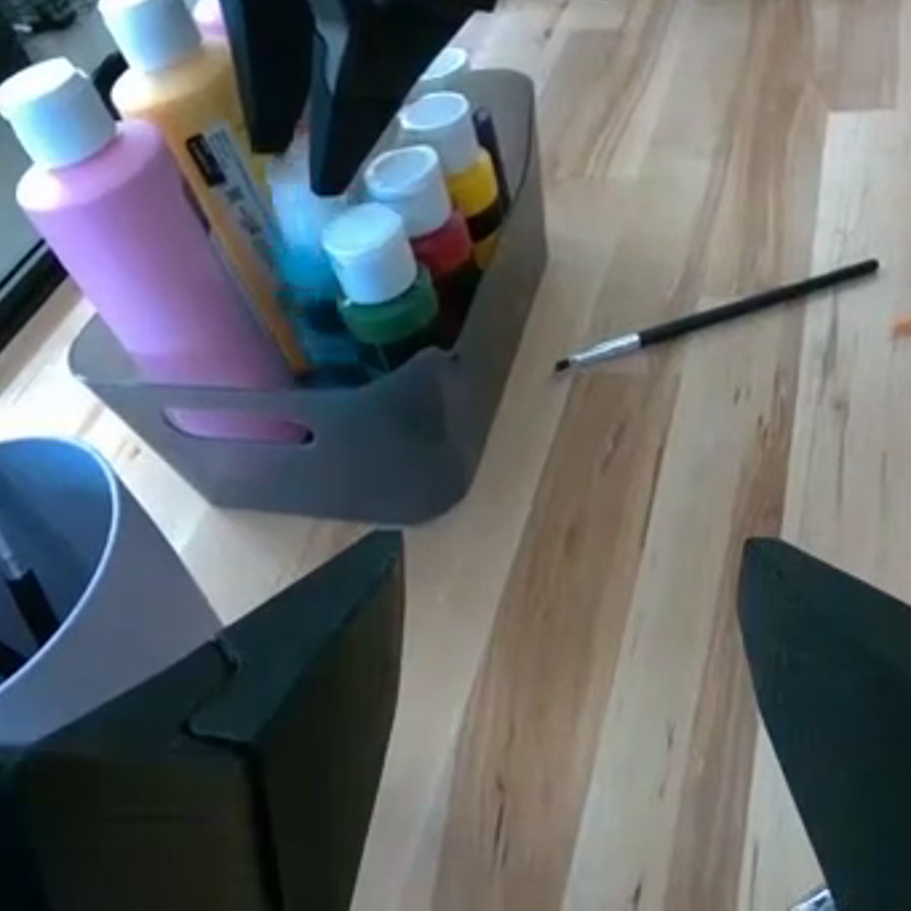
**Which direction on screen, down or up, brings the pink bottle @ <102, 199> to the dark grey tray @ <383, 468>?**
down

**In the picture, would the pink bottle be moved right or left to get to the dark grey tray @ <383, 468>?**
right

